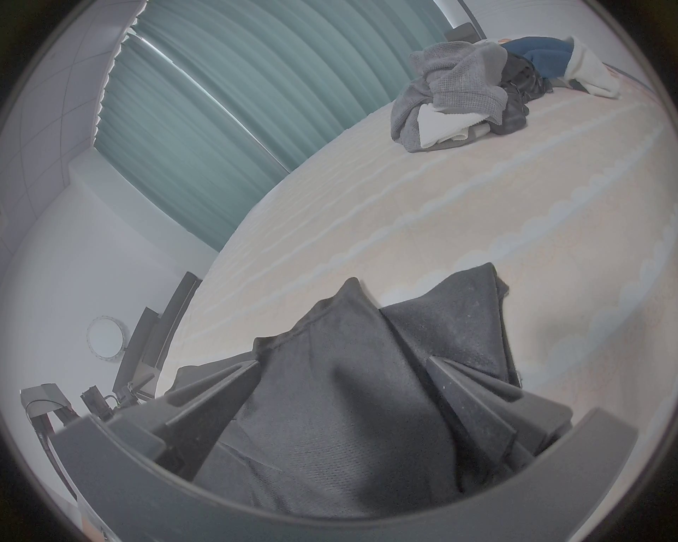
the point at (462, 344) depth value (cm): 7.6
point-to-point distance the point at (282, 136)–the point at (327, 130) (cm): 35.9
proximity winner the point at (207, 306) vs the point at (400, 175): point at (400, 175)
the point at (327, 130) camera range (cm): 117.9
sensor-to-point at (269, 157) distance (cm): 135.3
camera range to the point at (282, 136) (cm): 121.8
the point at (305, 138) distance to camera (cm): 123.3
